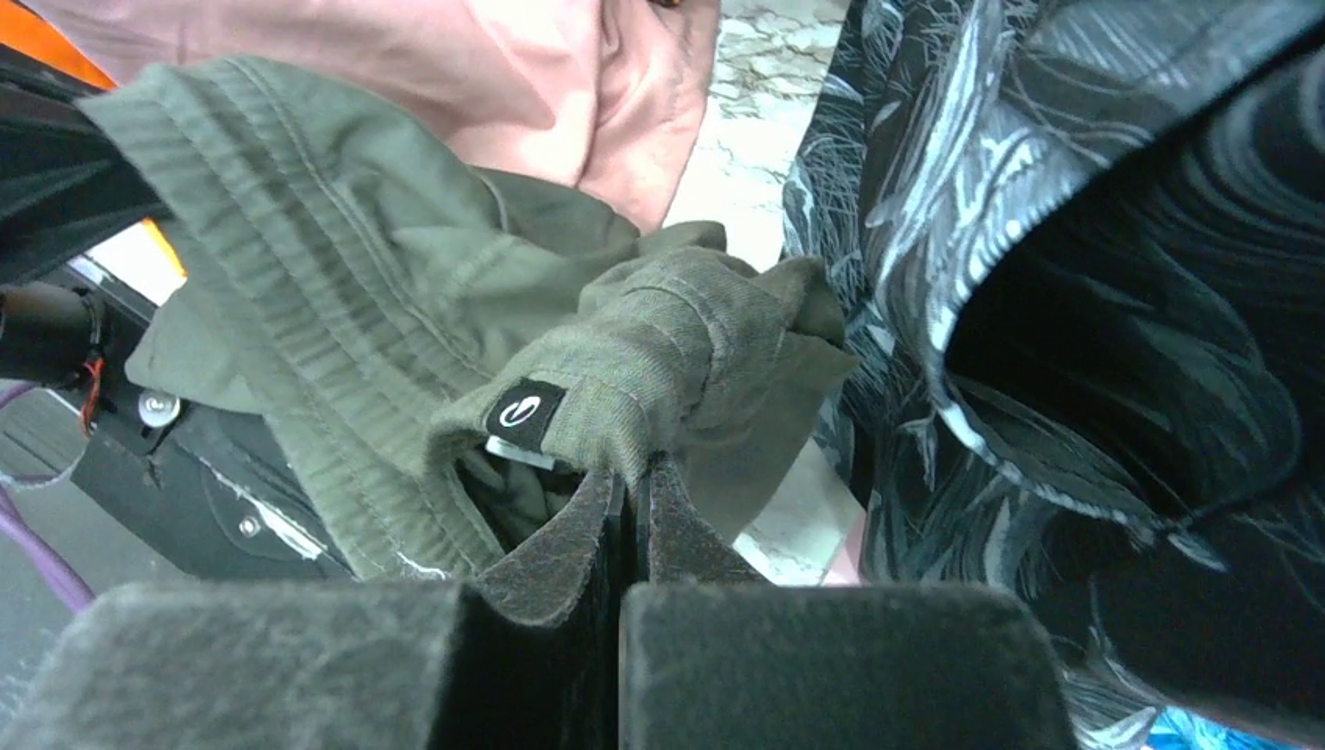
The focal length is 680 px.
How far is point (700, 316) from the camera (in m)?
0.162
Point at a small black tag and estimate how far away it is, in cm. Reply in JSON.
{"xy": [522, 413], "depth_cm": 14.6}
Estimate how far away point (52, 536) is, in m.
0.434
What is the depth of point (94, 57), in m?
0.248
